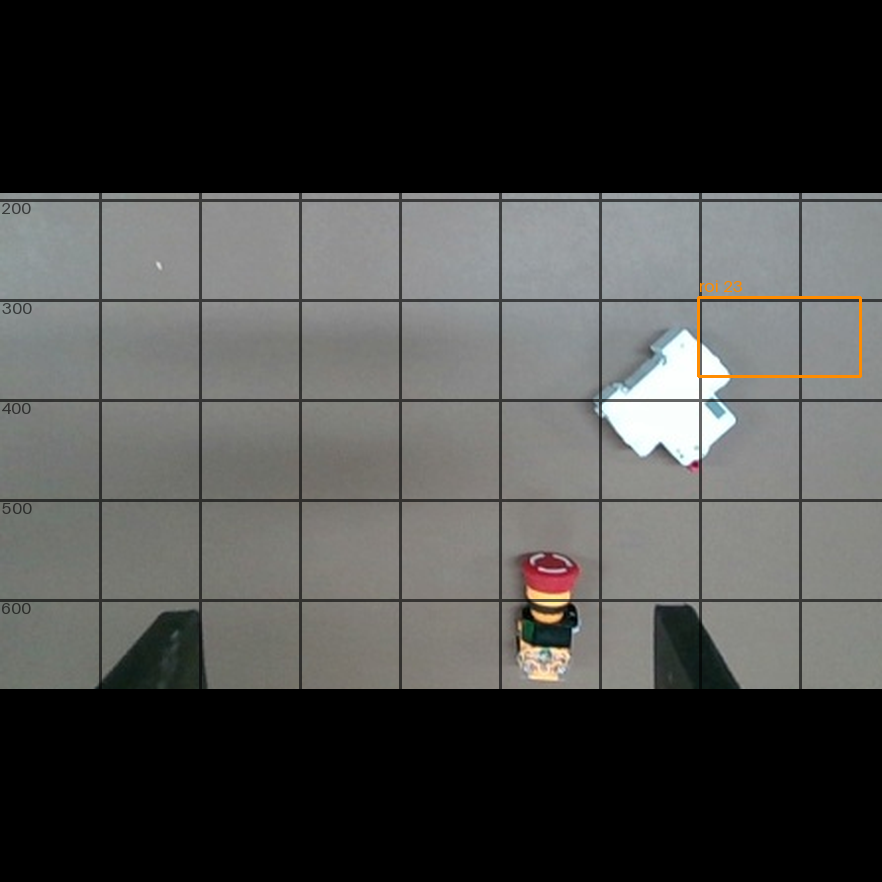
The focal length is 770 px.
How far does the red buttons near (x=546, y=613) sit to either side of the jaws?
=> 58 millimetres to the right
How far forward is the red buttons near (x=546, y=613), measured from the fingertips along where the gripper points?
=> 317 millimetres
